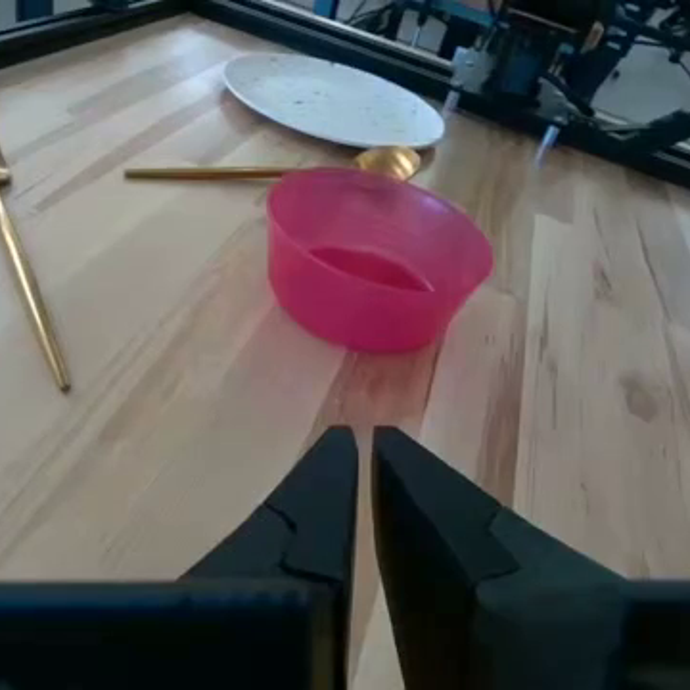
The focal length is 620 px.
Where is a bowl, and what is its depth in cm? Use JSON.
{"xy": [378, 250], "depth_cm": 37.9}
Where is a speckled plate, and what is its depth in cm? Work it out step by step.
Location: (319, 96)
Opposite edges: (225, 73), (442, 132)
Apparent size = sqrt((442 - 225)**2 + (132 - 73)**2) = 225 px
Physical size ~ 20.4 cm
Distance from the camera = focal length * physical size / apparent size = 620 * 20.4 / 225 = 56.2 cm
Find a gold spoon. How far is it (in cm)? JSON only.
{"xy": [382, 156], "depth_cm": 46.8}
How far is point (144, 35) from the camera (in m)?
0.605
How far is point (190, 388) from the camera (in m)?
0.265
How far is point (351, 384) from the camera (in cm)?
29.2
